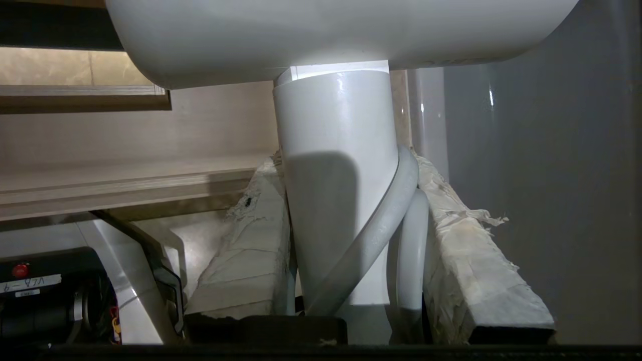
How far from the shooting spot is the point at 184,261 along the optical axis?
0.98 metres

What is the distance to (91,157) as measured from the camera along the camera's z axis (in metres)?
0.66

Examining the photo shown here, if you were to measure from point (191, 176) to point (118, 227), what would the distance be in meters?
0.22

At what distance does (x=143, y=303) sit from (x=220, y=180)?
0.34 metres

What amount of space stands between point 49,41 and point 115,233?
415 mm

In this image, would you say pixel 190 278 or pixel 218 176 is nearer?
pixel 218 176

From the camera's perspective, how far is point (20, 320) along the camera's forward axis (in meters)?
0.68

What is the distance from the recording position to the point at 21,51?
0.62 metres

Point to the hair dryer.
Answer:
[341,151]

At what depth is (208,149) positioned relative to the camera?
75.1cm

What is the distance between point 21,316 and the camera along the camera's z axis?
2.244ft

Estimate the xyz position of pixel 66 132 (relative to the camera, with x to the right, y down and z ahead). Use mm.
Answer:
(-513, -104, 640)

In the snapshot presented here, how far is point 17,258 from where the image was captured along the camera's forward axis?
64.3cm

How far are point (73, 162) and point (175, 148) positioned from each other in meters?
0.19

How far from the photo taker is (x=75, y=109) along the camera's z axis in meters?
0.64

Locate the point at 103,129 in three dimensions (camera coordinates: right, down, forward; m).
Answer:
(-0.456, -0.114, 0.664)
